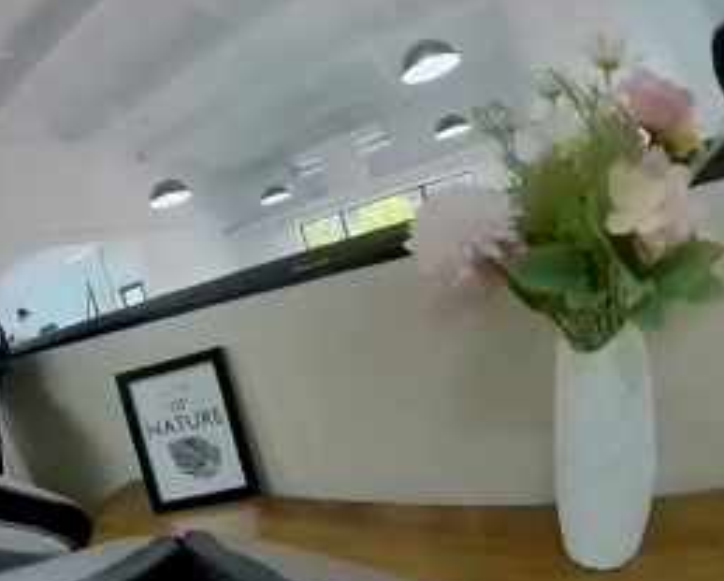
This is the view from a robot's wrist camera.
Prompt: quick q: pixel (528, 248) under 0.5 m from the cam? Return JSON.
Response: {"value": true}

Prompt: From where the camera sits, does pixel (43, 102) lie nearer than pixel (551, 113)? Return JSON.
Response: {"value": false}

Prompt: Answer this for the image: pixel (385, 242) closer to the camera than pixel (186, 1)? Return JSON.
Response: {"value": true}

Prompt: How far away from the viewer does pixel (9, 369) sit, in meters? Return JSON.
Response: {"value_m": 0.696}

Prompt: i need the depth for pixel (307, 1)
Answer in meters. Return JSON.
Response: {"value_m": 3.764}

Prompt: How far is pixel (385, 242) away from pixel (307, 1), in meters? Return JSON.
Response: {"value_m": 4.288}

